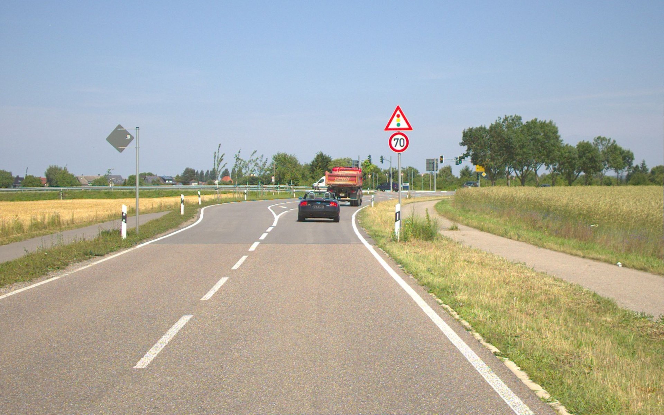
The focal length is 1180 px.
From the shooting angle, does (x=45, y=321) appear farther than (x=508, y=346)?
Yes

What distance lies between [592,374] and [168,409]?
3617 mm

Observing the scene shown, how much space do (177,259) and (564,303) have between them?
9716 millimetres

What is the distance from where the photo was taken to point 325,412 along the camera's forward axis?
791cm

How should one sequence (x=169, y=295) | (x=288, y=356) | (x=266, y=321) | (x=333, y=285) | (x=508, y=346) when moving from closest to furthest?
1. (x=288, y=356)
2. (x=508, y=346)
3. (x=266, y=321)
4. (x=169, y=295)
5. (x=333, y=285)

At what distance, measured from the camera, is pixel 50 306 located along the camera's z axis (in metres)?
14.8

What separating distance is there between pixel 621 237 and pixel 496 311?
22.5m

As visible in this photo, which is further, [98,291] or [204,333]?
[98,291]

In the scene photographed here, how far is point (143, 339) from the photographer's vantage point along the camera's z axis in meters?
11.6

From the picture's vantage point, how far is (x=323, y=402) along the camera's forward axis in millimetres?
8297

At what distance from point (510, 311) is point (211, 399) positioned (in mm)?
6698

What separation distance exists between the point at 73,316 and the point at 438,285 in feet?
20.0

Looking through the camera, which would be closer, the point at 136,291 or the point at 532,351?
the point at 532,351

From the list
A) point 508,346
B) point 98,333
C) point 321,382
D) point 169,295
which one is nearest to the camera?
point 321,382

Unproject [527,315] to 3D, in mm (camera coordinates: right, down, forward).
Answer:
(2324, 1314, 13910)

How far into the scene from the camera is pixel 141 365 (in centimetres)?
981

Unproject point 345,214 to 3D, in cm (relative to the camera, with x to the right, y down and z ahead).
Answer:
(65, 45, 4888)

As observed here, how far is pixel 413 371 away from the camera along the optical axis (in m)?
9.59

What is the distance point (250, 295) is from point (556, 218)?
3000 cm

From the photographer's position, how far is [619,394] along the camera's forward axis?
8550 mm

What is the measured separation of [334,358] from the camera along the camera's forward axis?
1025cm

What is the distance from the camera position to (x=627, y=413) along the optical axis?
8.03m

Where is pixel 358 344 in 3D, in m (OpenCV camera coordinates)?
(0.27, 1.34, 11.24)
